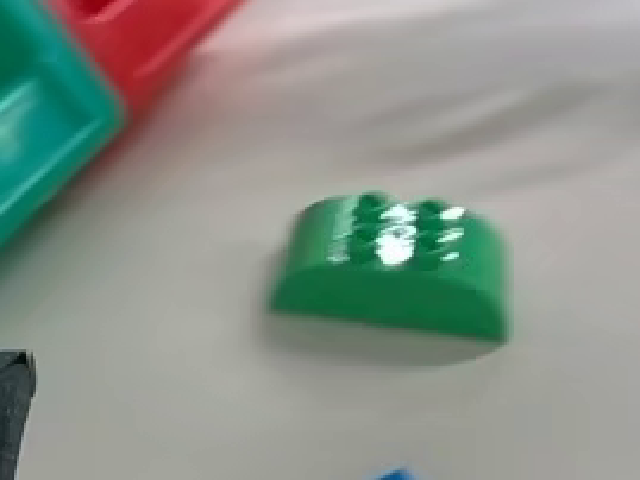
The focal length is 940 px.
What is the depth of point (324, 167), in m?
0.309
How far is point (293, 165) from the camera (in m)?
0.310
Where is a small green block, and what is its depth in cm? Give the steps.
Position in the image: (372, 257)
Edges: (288, 246), (505, 276)
Apparent size = √((505 - 288)² + (276 - 246)²) = 219 px
Physical size ≈ 5.8 cm
Distance = focal length × physical size / apparent size = 940 × 5.8 / 219 = 24.9 cm
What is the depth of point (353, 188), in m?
0.298
